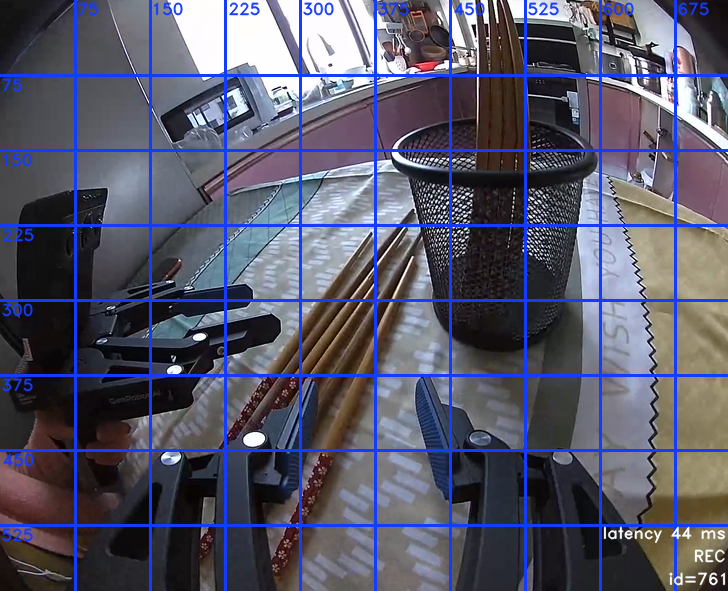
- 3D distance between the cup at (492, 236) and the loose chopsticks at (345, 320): 11.0 cm
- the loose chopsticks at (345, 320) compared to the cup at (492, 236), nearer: the cup
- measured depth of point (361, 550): 8.5 cm
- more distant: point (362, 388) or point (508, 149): point (362, 388)
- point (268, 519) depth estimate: 10.4 cm
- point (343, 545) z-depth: 8.9 cm
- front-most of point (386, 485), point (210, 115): point (386, 485)
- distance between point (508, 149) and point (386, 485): 16.6 cm
